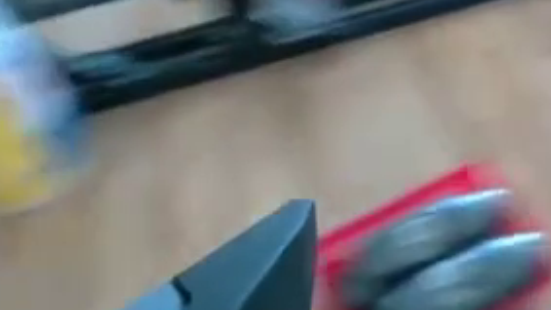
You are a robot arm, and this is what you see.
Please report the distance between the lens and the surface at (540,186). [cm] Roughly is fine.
51 cm

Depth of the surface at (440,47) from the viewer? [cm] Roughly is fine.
64 cm

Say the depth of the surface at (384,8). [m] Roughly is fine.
0.68 m

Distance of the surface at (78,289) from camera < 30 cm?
Nope

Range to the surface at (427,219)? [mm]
436 mm

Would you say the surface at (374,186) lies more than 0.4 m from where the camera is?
Yep

